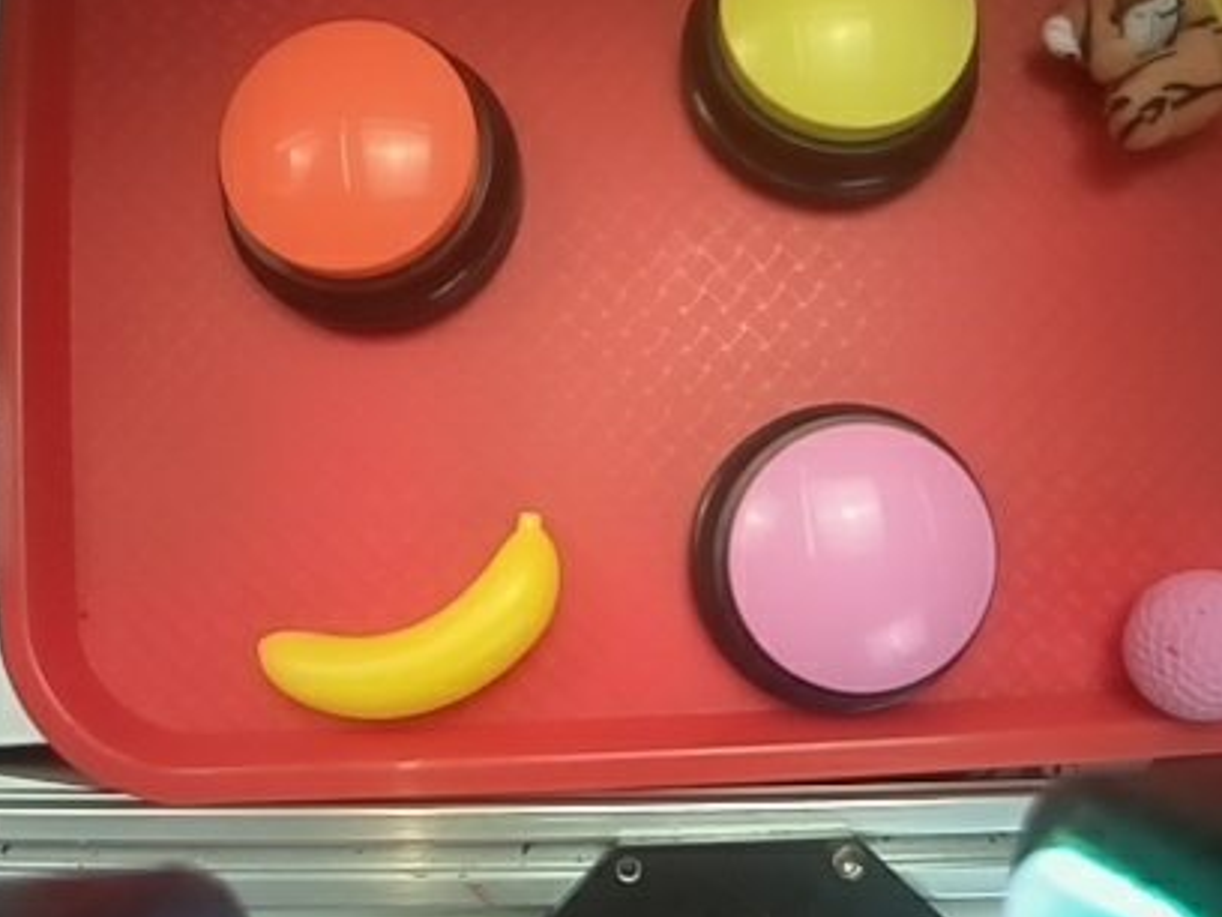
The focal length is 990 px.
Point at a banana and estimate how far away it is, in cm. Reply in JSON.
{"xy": [423, 642], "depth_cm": 26.7}
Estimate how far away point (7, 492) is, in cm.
27.6
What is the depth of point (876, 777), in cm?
29.4
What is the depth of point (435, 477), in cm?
29.0
